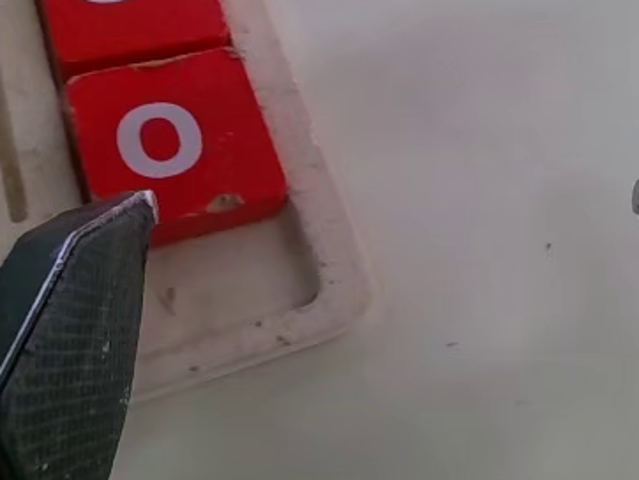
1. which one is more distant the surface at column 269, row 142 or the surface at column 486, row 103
surface at column 486, row 103
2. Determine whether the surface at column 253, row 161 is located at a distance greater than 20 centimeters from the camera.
no
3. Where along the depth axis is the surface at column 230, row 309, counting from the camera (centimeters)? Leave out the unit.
11.5
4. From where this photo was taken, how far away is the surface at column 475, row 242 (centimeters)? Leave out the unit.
13.1
